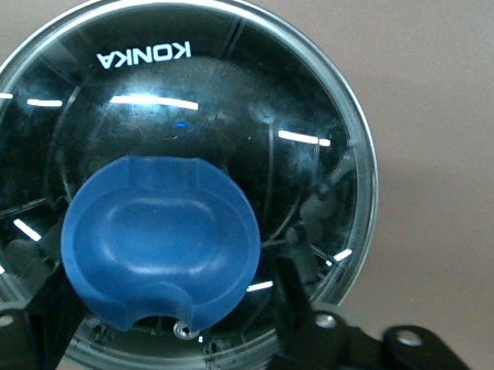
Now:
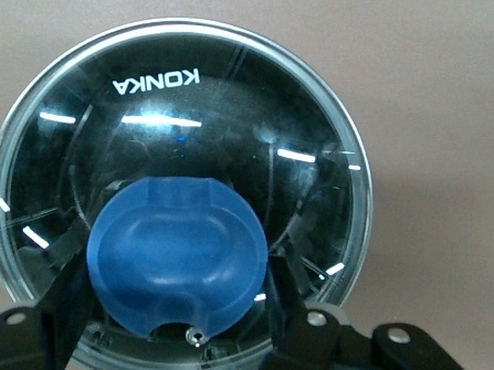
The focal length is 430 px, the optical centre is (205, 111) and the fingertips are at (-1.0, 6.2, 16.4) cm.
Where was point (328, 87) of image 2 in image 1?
[332, 65]
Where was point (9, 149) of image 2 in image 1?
out of view
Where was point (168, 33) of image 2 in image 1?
[158, 4]
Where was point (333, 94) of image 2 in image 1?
[337, 72]
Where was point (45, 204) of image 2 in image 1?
[25, 187]
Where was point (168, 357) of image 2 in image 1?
[170, 351]
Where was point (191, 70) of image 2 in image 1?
[182, 43]
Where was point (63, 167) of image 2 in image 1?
[50, 152]
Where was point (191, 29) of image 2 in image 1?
out of view
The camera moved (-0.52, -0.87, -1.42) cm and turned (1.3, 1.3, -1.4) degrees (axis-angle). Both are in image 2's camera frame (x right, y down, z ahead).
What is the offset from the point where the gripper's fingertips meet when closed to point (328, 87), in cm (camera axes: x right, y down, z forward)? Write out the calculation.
Match in image 1: (332, 65)
Lens distortion: small
With the camera's turn undone = (332, 65) rotated by (-1.3, -1.3, 1.4) degrees = (322, 78)
Disparity in y = 78 − 87 = -9 px, too small to triangulate
Estimated depth ≈ 17.6 cm
Right of the camera = (x − centre x) × depth ÷ focal length = (328 − 205) × 17.6 ÷ 430 = 5.0 cm
Down from the camera = (y − centre y) × depth ÷ focal length = (87 − 111) × 17.6 ÷ 430 = -1.0 cm
Offset = (right, down, depth) − fingertips = (5.0, -1.0, 17.6) − (-1.0, 6.2, 16.4) = (6.0, -7.2, 1.2) cm
If I closed now, would that point be between the fingertips? no
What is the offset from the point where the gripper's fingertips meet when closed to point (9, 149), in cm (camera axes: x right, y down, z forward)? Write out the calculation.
Match in image 1: out of view, so can't triangulate
Estimated depth ≈ 18.1 cm
Right of the camera = (x − centre x) × depth ÷ focal length = (9 − 205) × 18.1 ÷ 430 = -8.3 cm
Down from the camera = (y − centre y) × depth ÷ focal length = (149 − 111) × 18.1 ÷ 430 = 1.6 cm
Offset = (right, down, depth) − fingertips = (-8.3, 1.6, 18.1) − (-1.0, 6.2, 16.4) = (-7.3, -4.6, 1.7) cm
If I closed now, would that point be between the fingertips? no
